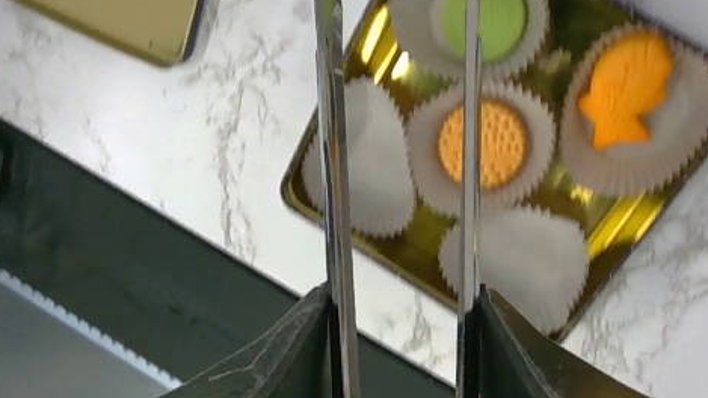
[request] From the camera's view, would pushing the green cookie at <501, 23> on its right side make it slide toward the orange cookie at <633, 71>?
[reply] no
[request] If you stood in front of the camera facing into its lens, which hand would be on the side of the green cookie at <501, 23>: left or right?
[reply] left
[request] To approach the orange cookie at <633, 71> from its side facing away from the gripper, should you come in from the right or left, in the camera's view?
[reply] right
